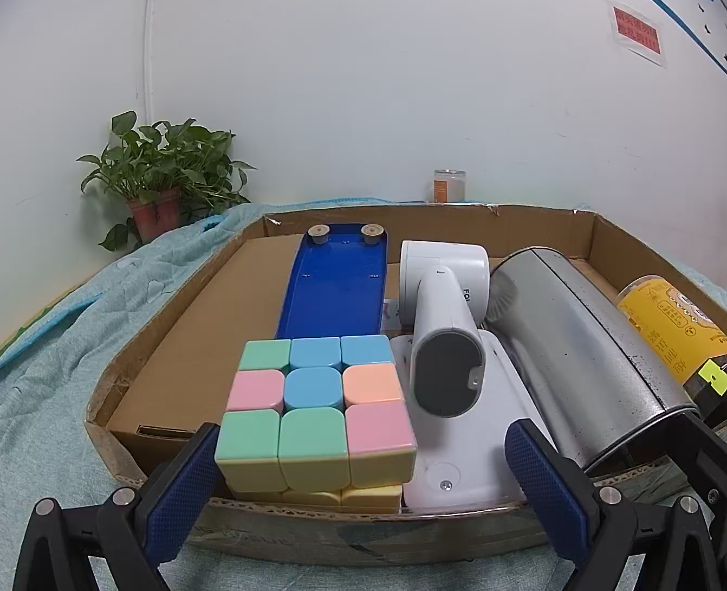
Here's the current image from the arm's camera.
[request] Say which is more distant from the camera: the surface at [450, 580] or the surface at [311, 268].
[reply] I'd go with the surface at [311, 268].
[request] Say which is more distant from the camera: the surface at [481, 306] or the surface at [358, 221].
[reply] I'd go with the surface at [358, 221].
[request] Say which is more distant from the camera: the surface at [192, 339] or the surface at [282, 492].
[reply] I'd go with the surface at [192, 339].
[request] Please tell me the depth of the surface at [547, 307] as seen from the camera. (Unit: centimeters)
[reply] The surface at [547, 307] sits about 17.7 centimeters away.
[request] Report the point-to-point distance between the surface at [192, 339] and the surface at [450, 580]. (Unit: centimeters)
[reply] My estimate is 19.8 centimeters.
